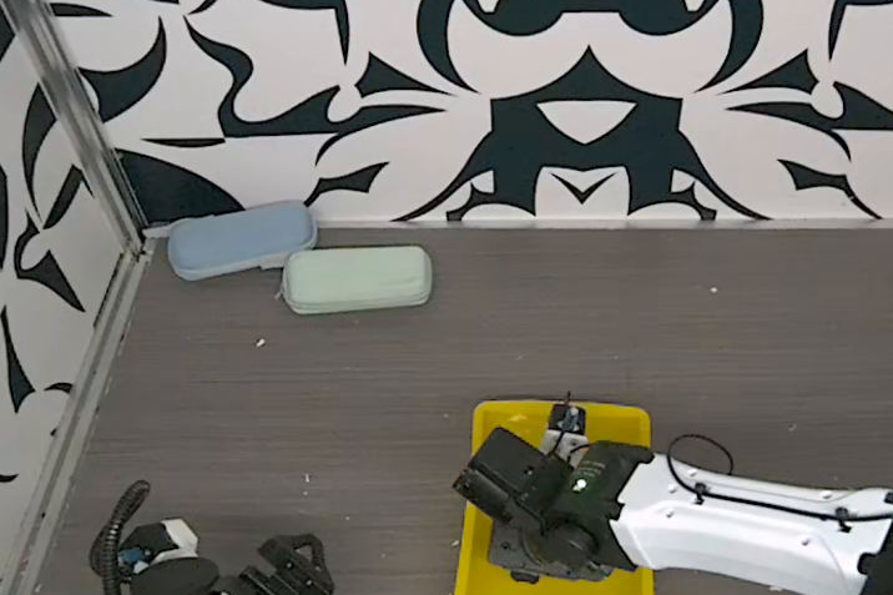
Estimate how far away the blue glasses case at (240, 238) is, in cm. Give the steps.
Edges: (165, 254), (314, 223)
Actual size ≈ 18.4 cm
Apparent size = √((314 - 165)² + (254 - 223)²) = 152 px
Focal length ≈ 950 px
Distance from the camera = focal length · actual size / apparent size = 950 · 18.4 / 152 = 115.0 cm
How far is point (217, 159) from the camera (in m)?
1.191
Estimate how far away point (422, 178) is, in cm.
122.5
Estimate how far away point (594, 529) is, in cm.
63.6
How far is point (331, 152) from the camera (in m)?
1.194
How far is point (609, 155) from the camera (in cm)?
118.6
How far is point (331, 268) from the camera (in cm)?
114.9
